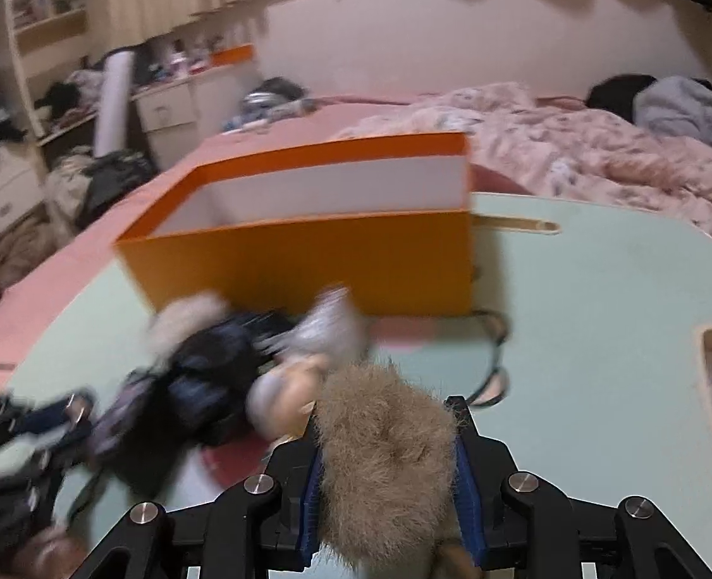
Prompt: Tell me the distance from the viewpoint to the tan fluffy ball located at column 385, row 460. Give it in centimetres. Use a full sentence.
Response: The camera depth at the tan fluffy ball located at column 385, row 460 is 8.9 centimeters.

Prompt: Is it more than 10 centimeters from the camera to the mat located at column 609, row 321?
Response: Yes

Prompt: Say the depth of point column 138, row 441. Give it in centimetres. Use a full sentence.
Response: Point column 138, row 441 has a depth from the camera of 14.9 centimeters.

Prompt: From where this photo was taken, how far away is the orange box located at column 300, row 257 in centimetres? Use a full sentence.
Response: The camera is separated from the orange box located at column 300, row 257 by 20.5 centimeters.

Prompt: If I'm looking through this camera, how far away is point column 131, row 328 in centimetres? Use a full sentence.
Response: The camera is separated from point column 131, row 328 by 27.0 centimeters.

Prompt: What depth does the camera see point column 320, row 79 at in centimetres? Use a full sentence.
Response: The depth of point column 320, row 79 is 149.4 centimeters.

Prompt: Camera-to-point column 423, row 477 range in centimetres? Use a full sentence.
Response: Measured from the camera, point column 423, row 477 is 8.6 centimeters away.

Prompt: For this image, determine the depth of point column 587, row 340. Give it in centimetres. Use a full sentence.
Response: As far as I can tell, point column 587, row 340 is 18.0 centimeters from the camera.

